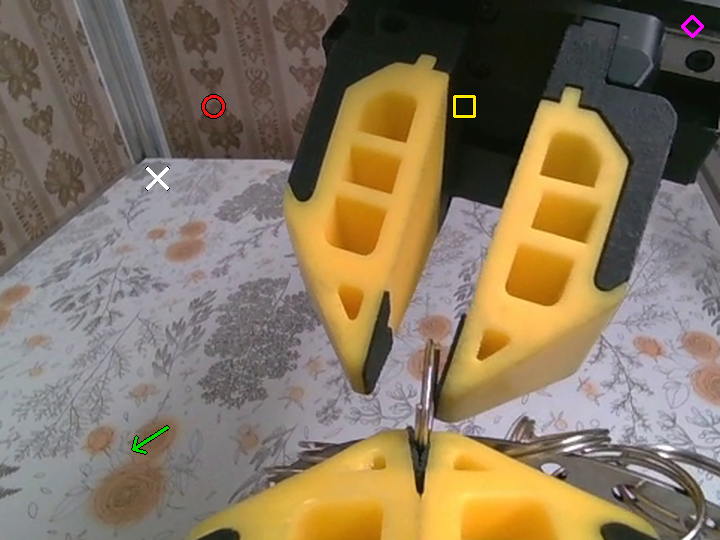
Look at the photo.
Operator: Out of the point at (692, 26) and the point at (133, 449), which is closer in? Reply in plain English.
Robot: It's the point at (692, 26).
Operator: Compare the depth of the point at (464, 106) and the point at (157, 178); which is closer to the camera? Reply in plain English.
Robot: It's the point at (464, 106).
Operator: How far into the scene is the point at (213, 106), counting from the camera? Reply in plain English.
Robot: 32 inches.
